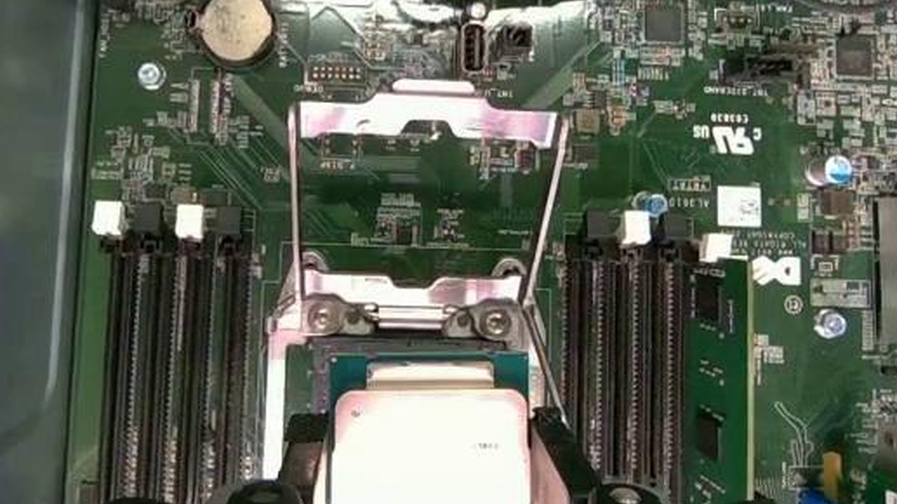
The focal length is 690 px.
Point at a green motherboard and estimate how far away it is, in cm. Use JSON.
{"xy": [743, 376], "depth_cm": 16.2}
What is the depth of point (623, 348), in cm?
18.8
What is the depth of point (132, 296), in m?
0.18
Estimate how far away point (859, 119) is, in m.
0.20
